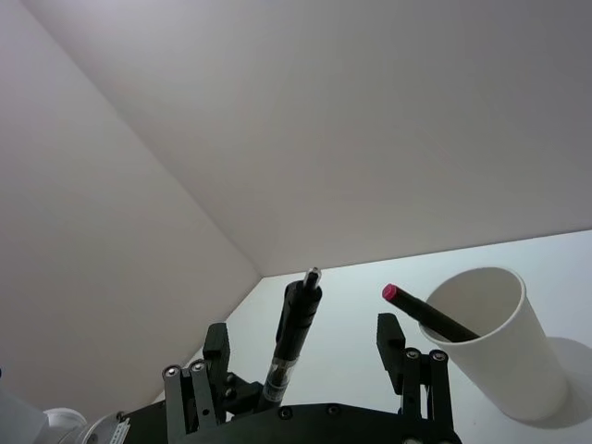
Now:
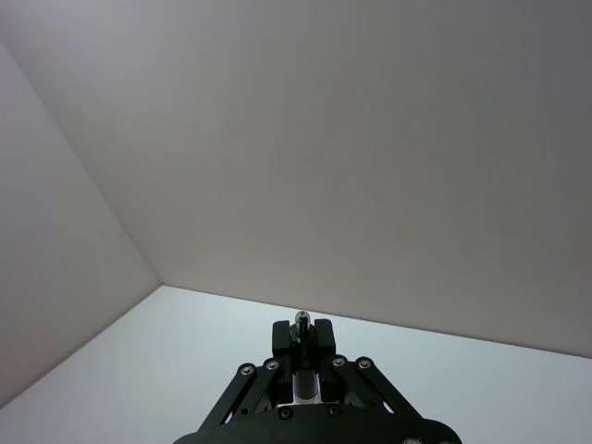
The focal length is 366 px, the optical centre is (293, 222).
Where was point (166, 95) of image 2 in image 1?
[238, 77]
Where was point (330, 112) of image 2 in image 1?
[396, 38]
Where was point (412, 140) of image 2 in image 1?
[483, 37]
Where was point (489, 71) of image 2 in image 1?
out of view
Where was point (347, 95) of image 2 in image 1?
[410, 15]
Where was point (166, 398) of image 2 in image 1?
hidden
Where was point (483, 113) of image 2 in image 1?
out of view
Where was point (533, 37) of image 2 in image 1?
out of view
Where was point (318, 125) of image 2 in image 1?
[386, 55]
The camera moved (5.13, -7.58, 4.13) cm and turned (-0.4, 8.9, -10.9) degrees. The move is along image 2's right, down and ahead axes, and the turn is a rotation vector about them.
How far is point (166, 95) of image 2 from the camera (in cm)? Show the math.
Same point in image 1: (238, 77)
Lens distortion: small
With the camera's turn undone = (238, 77) rotated by (0.4, -8.9, 10.9) degrees = (208, 56)
Shift in x = 208 − 166 = 42 px
Pixels from centre = 208 − 293 = -85 px
Depth = (focal length × move right − pixels from centre × move ahead) / shift = (366 × 5.13 − (-85) × 4.13) / 42 = (1877.58 − (-351.05)) / 42 = 2228.63 / 42 = 53.1 cm
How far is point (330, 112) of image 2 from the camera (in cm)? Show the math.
Same point in image 1: (396, 38)
Lens distortion: small
With the camera's turn undone = (396, 38) rotated by (0.4, -8.9, 10.9) degrees = (369, 59)
Shift in y = 59 − 112 = -53 px
Pixels from centre = 59 − 222 = -163 px
Depth = (focal length × move down − pixels from centre × move ahead) / shift = (366 × (-7.58) − (-163) × 4.13) / (-53) = (-2774.28 − (-673.19)) / (-53) = -2101.09 / (-53) = 39.6 cm
